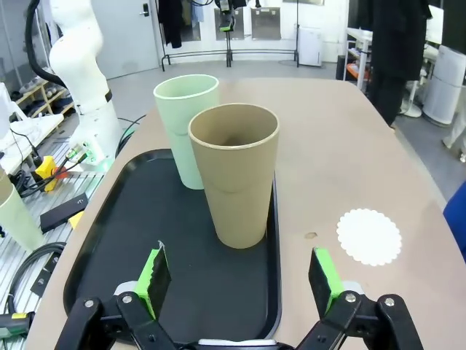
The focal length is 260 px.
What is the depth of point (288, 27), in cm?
333.4
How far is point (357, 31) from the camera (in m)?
2.480
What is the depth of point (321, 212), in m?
0.361
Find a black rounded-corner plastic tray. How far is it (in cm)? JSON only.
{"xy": [109, 240], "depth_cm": 33.3}
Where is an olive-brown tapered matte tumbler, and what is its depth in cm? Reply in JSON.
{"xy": [237, 175], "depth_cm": 22.7}
